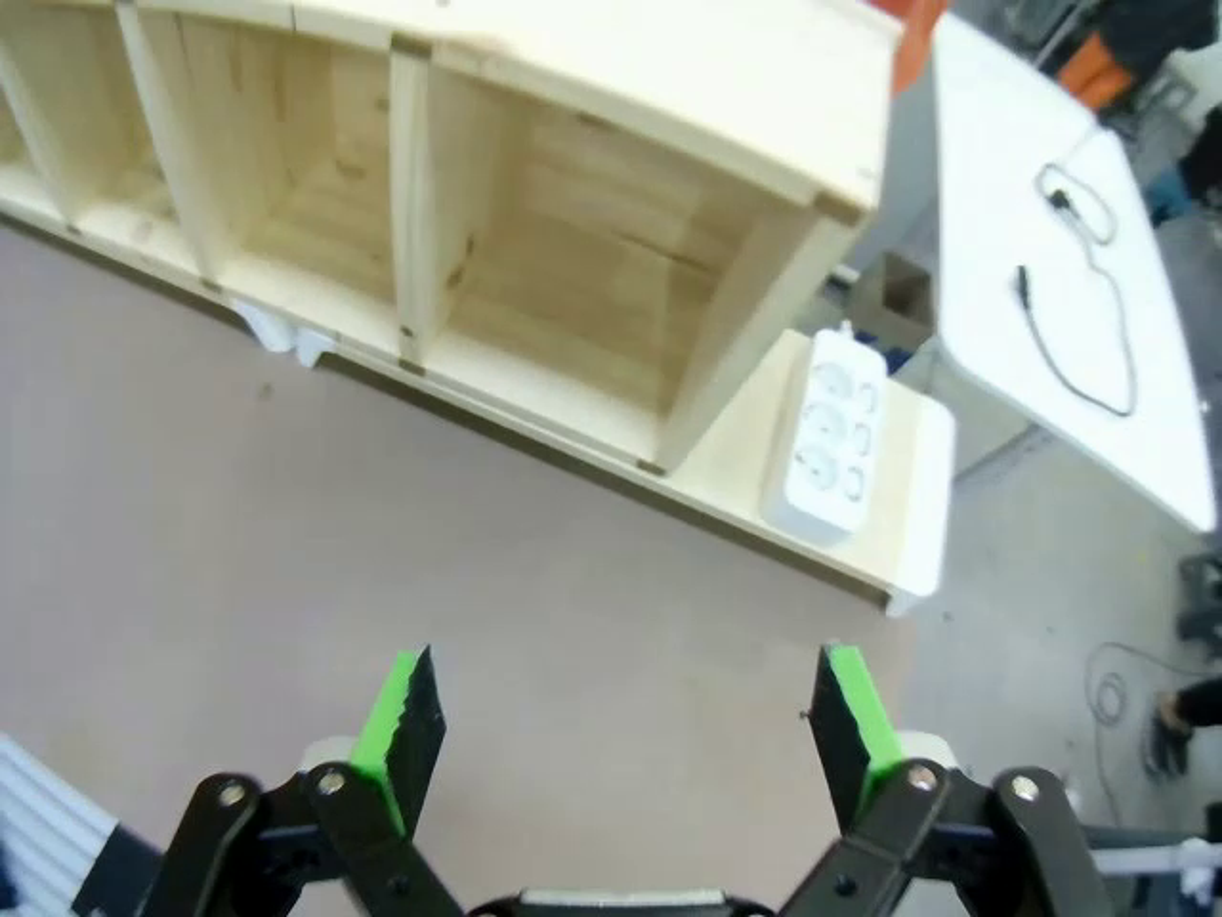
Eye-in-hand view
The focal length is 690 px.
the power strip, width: 8.4 cm
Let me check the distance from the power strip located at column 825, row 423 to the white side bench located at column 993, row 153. 88.5 cm
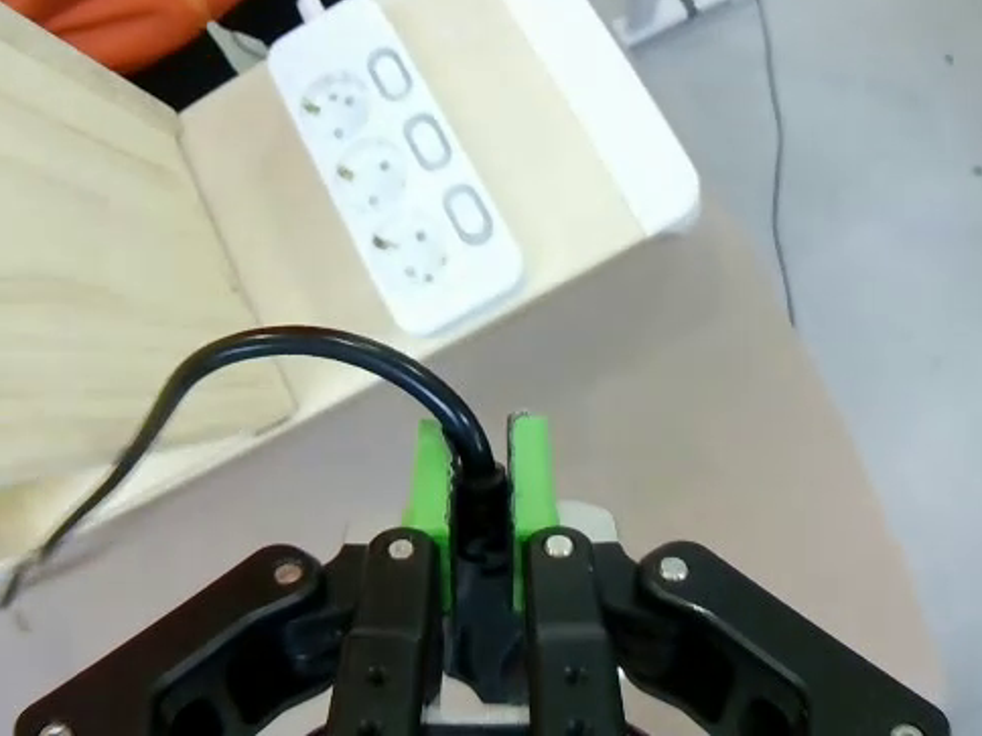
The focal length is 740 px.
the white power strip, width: 6.7 cm
